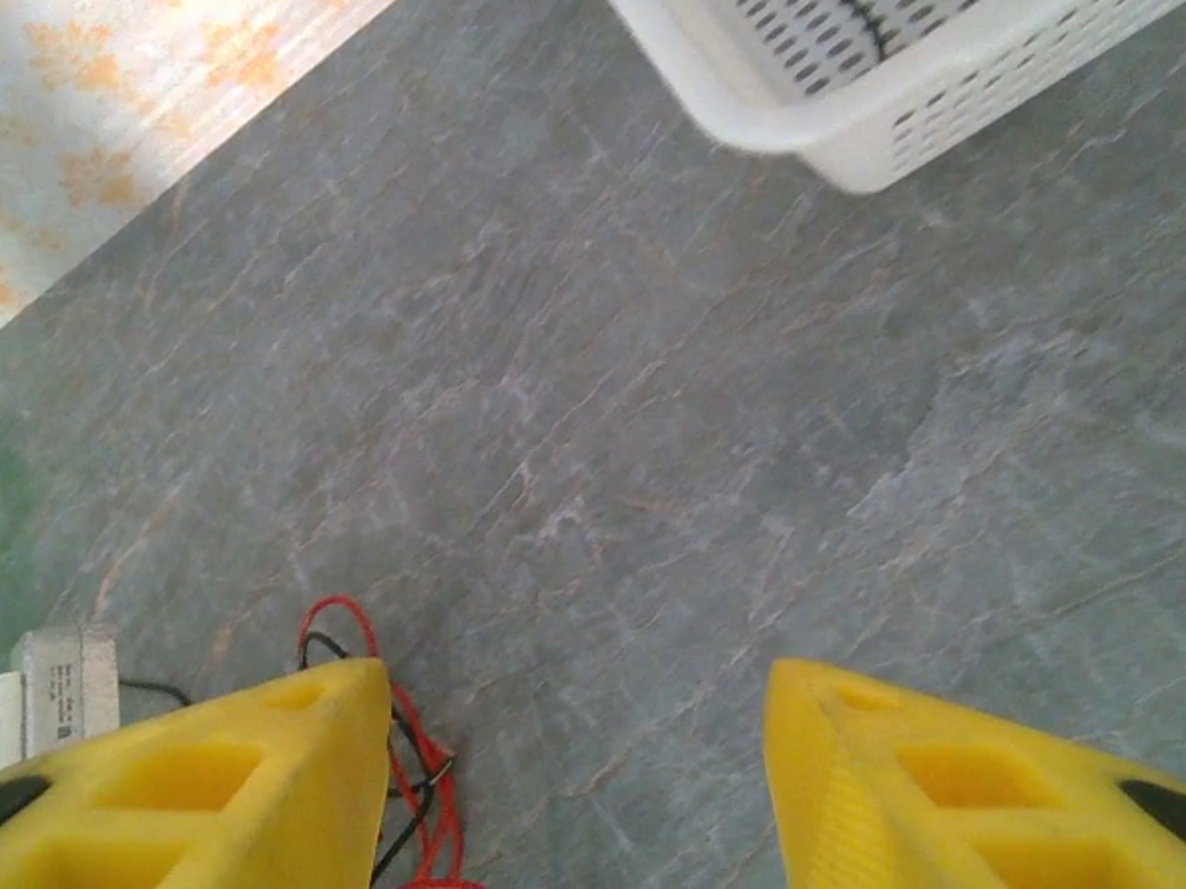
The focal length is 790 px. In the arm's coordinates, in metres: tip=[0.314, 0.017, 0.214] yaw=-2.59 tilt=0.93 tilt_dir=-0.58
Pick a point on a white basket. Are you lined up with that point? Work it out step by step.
White basket: pixel (990, 11)
Going straight down, the gripper lands at: (879, 696)
Offset right in the image ≈ 0.066 m
Offset up in the image ≈ 0.163 m
Image right, in the arm's axes = (cos(yaw), sin(yaw)) = (cos(-2.59), sin(-2.59)) = (-0.852, -0.524)
Image up, in the arm's axes = (-sin(yaw), cos(yaw)) = (0.524, -0.852)
Move = offset right × image right + offset up × image up = 0.066 × (-0.852, -0.524) + 0.163 × (0.524, -0.852) = (0.029, -0.173) m
Target = tip + move = (0.314, 0.017) + (0.029, -0.173) = (0.343, -0.156) m
Distance to move = √(0.029² + (-0.173)²) = 0.175 m
Lined up (within 0.02 m)? 0.175 ≥ 0.02, so no
